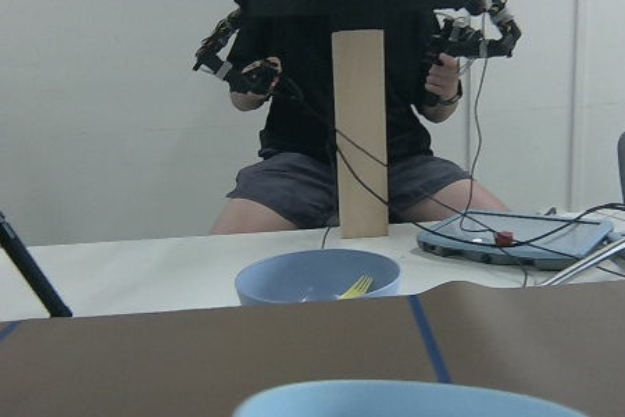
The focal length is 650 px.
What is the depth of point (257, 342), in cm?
57.2
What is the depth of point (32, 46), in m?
2.35
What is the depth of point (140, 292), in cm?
101.8
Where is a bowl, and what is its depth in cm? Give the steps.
Position in the image: (311, 274)
Endpoints: (234, 280), (399, 269)
Size in the image = sqrt((399 - 234)^2 + (280 - 269)^2) = 165 px
Real size: about 19.6 cm
Depth = focal length * real size / size in the image = 650 * 19.6 / 165 = 77.2 cm
